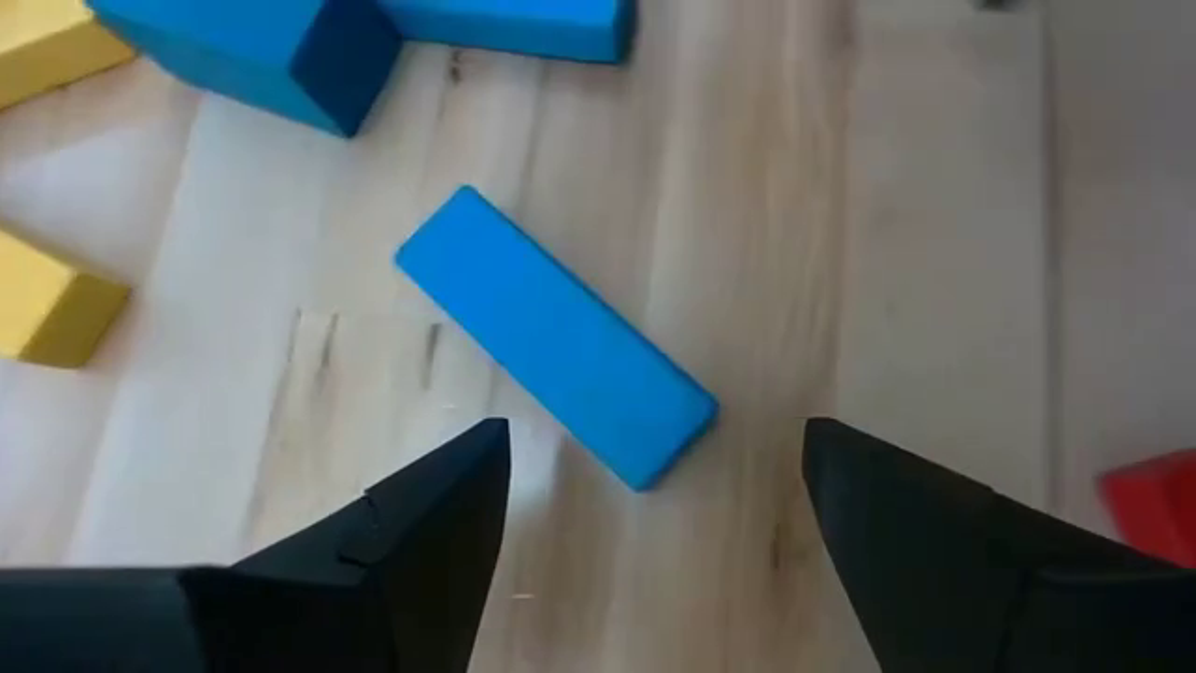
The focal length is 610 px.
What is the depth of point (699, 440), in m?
0.135
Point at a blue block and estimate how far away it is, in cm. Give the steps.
Position in the image: (628, 402)
Edges: (426, 223), (682, 450)
Size in pixels = sqrt((682 - 426)^2 + (450 - 223)^2) = 342 px
Physical size: about 7.6 cm
Depth = focal length * physical size / size in pixels = 610 * 7.6 / 342 = 13.6 cm
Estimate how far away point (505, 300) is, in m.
0.132
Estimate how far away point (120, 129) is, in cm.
16.9
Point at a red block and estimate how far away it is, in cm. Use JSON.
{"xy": [1148, 488], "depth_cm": 11.4}
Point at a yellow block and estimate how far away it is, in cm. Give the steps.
Position in the image: (60, 301)
Edges: (21, 357), (64, 262)
Size in pixels = sqrt((64 - 21)^2 + (357 - 262)^2) = 104 px
Physical size: about 2.4 cm
Depth = focal length * physical size / size in pixels = 610 * 2.4 / 104 = 14.1 cm
